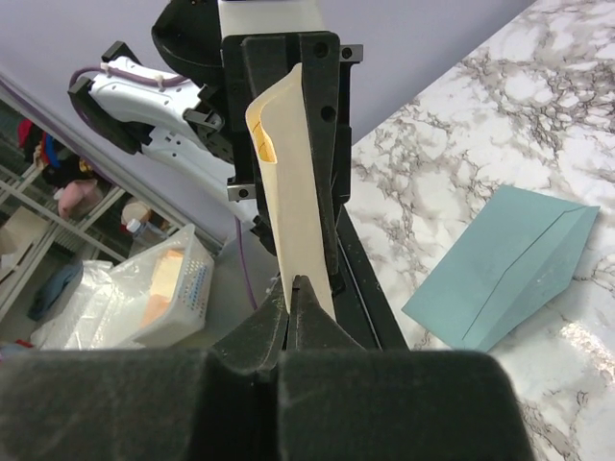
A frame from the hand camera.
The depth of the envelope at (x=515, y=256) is 43.9 cm.
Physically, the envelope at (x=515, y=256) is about 21.7 cm in length.
